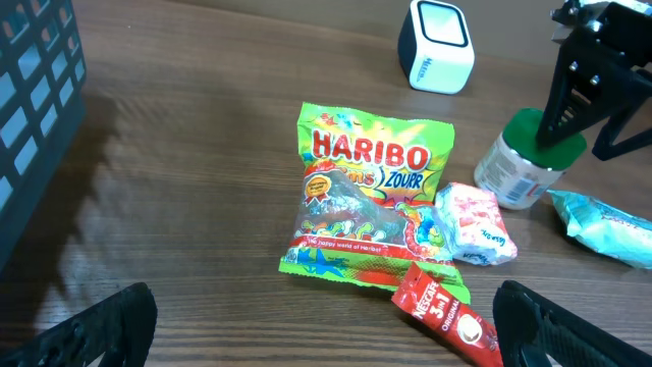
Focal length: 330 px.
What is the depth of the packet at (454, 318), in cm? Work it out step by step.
Physical size ≈ 2.7 cm
Edge pixels: (441, 335), (465, 305)
Apparent size = √((465 − 441)² + (335 − 305)²) = 38 px
Distance = focal length × physical size ÷ apparent size = 330 × 2.7 ÷ 38 = 23.4 cm
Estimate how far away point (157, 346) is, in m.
0.197
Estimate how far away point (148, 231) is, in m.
0.245
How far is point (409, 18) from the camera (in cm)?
48.1
